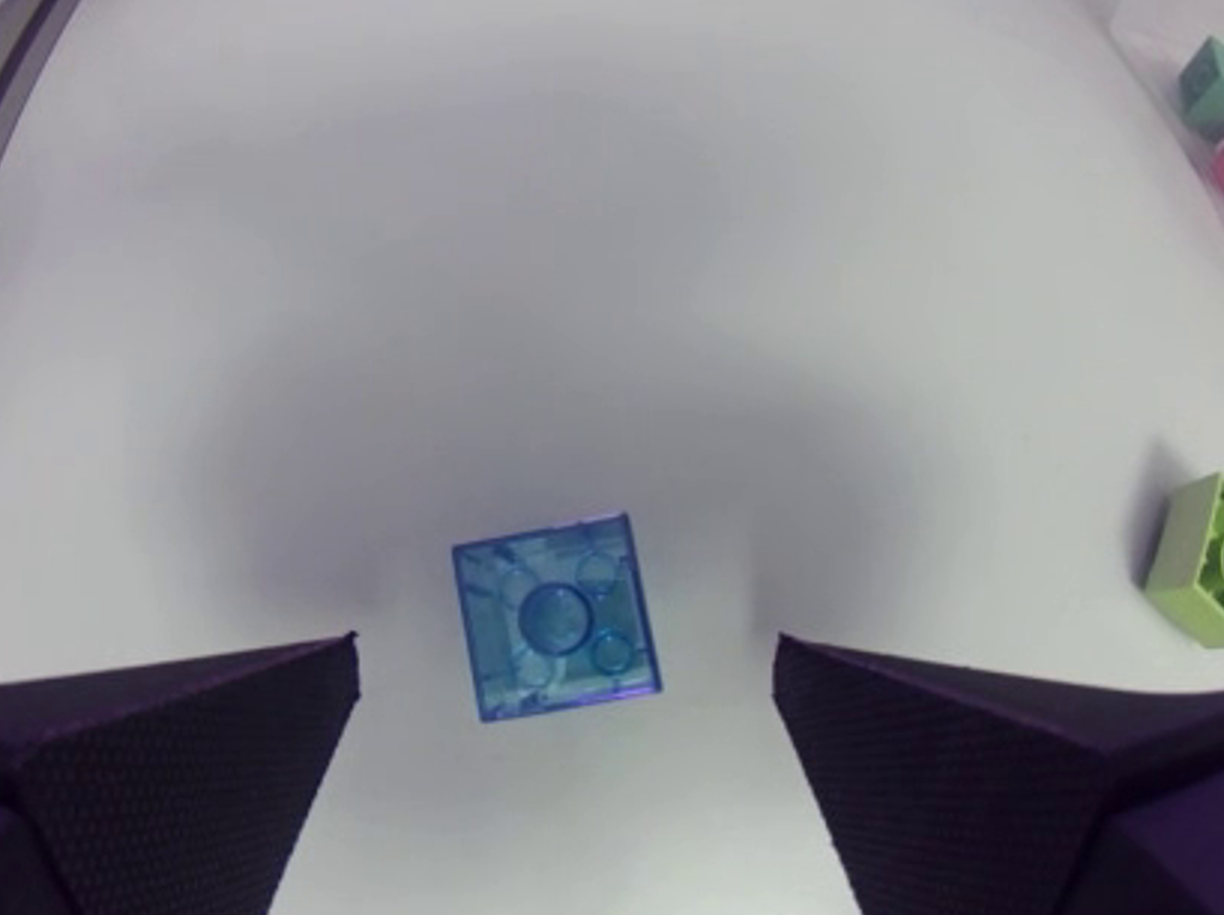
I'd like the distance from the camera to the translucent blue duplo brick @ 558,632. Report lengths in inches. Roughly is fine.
The camera is 5 in from the translucent blue duplo brick @ 558,632.

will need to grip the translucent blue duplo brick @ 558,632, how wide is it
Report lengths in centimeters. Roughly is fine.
Close to 3 cm.

